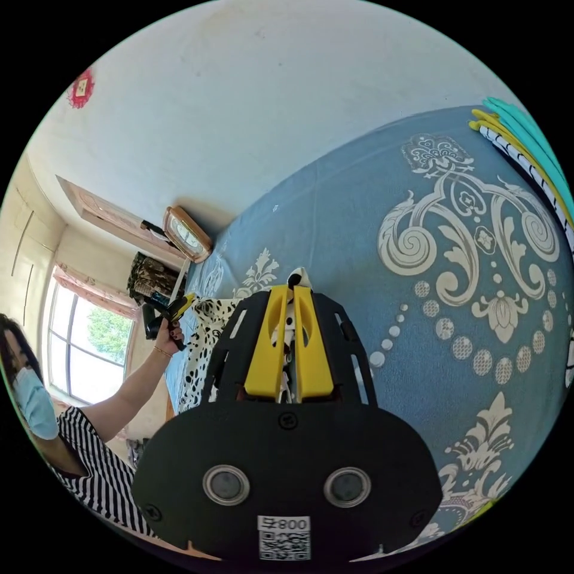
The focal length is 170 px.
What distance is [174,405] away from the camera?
0.512m

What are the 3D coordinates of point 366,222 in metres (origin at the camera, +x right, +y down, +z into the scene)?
(0.096, -0.082, 0.177)

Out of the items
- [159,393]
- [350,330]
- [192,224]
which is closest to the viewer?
[350,330]

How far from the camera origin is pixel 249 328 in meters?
0.084

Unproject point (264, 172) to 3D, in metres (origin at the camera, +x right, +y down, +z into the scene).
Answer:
(-0.062, -0.340, 0.410)

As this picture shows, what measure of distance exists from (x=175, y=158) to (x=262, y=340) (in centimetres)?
65.2

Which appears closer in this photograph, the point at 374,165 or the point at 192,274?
the point at 374,165

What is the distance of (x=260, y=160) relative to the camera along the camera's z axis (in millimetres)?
373

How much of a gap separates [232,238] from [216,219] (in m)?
0.225

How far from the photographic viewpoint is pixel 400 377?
0.102m

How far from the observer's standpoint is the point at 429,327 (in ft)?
0.326

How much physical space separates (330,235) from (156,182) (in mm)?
758

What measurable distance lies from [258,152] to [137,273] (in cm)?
205.6

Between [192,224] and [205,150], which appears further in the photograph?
[192,224]

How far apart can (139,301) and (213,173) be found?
6.759ft

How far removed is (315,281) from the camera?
8.17 inches

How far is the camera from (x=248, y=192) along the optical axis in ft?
1.639

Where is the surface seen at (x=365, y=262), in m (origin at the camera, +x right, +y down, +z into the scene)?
(0.083, -0.030, 0.164)

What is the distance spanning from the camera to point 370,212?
176mm

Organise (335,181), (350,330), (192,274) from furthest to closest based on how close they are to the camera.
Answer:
1. (192,274)
2. (335,181)
3. (350,330)

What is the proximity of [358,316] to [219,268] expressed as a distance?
51.5 centimetres

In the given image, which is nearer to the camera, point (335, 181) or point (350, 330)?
point (350, 330)

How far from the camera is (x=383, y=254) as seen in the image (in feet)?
0.492
